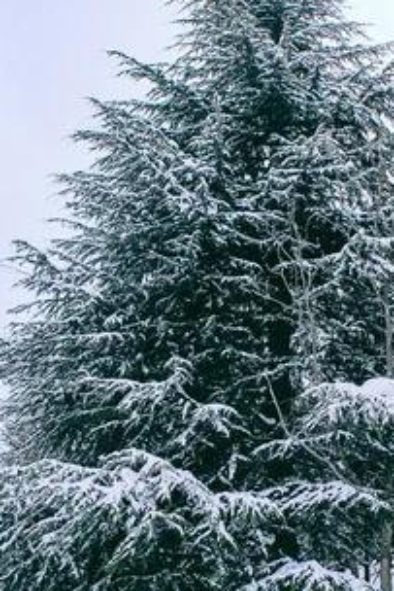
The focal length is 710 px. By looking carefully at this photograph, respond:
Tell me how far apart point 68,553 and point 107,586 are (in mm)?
629

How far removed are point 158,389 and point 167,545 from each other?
1625 mm

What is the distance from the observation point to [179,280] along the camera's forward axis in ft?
26.3

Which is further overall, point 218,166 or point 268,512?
point 218,166

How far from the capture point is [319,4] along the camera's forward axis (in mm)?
10350

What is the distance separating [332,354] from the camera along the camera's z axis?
861 centimetres

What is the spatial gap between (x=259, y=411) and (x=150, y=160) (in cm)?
311

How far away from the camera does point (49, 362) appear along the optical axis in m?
8.12

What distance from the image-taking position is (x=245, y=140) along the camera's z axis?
969 centimetres

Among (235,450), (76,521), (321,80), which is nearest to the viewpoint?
(76,521)

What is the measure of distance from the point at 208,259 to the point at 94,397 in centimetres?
206

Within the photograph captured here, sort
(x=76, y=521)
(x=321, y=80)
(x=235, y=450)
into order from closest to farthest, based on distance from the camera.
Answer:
(x=76, y=521), (x=235, y=450), (x=321, y=80)

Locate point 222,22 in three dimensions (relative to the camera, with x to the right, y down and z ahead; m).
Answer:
(0.34, -3.62, 10.06)

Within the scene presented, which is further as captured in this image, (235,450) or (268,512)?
(235,450)

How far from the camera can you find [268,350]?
8.96m

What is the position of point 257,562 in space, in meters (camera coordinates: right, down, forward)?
(0.66, 2.93, 7.60)

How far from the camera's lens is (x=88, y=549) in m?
7.18

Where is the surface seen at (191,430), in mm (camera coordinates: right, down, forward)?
(-60, 1366, 7151)

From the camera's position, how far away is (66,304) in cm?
834

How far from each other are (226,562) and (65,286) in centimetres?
343

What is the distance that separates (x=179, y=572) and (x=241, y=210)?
4.12 metres

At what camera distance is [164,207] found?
823 centimetres
